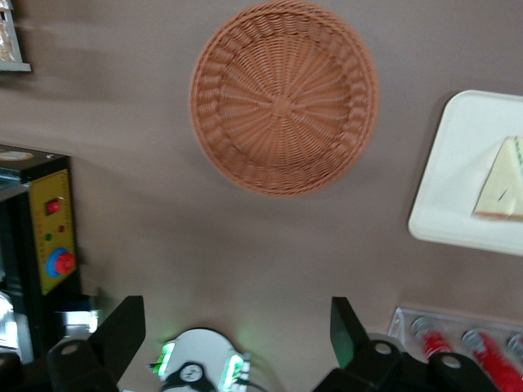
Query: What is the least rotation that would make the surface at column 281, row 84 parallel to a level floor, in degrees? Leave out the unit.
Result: 2
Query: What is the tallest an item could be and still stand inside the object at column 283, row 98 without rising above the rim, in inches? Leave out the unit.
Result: 1.8
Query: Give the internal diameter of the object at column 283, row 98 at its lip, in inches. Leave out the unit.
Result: 10.8
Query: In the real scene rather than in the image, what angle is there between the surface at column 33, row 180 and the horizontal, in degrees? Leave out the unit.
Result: 87
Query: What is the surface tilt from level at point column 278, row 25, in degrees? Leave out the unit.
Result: 59
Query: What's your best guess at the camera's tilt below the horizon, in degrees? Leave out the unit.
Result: 69
